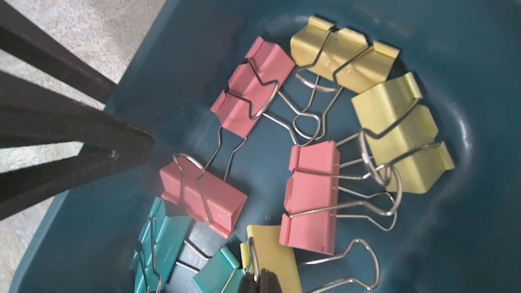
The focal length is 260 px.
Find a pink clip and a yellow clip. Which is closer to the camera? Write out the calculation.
Pink clip: at (256, 79), depth: about 14.6 cm
Yellow clip: at (368, 69), depth: about 12.5 cm
Comparison: 12.5 < 14.6
Closer: yellow clip
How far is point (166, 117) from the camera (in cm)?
14.1
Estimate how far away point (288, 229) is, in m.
0.13
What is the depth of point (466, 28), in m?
0.10
